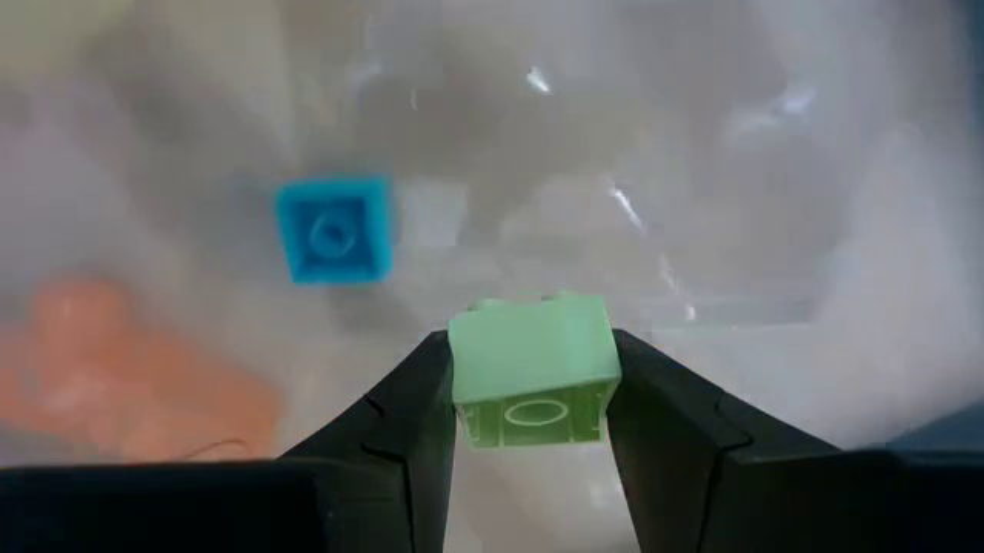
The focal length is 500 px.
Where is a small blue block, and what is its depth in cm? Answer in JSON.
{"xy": [331, 231], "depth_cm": 16.6}
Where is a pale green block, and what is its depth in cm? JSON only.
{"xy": [534, 374], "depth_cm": 9.2}
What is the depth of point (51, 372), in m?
0.212
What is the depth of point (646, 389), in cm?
7.9
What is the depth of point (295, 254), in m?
0.166
